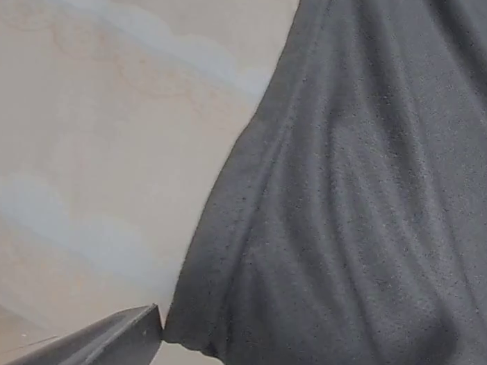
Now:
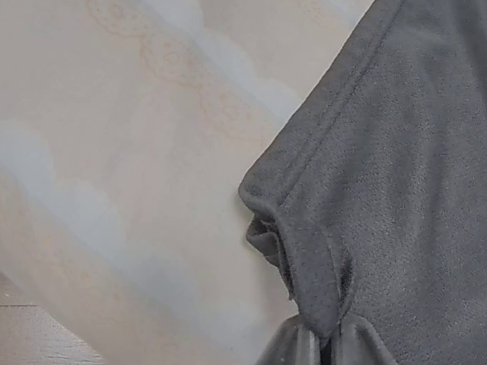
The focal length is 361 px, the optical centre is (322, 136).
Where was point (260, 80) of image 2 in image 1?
[177, 38]
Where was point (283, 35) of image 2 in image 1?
out of view
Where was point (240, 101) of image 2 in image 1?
[160, 62]
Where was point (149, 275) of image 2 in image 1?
[103, 248]
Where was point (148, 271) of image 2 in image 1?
[100, 244]
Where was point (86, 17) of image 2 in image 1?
out of view
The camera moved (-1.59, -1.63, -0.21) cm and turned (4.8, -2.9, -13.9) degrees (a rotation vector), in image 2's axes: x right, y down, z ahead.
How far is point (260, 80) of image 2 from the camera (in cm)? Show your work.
Match in image 1: (177, 38)
Lens distortion: too large to triangulate
Estimated depth: about 14.0 cm
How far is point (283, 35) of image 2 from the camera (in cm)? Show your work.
Match in image 1: out of view, so can't triangulate
Estimated depth: about 15.6 cm
